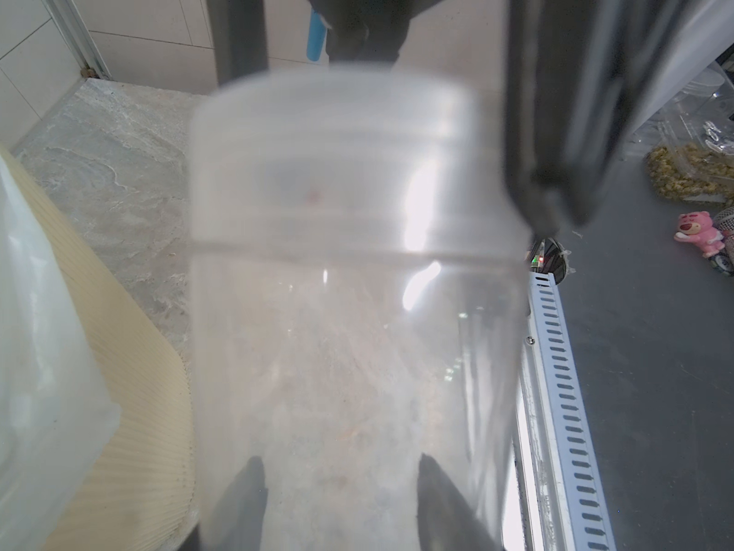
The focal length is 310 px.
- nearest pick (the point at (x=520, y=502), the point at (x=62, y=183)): the point at (x=520, y=502)
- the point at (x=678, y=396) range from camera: 40.1 cm
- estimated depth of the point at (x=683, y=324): 45.6 cm
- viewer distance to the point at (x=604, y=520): 31.7 cm
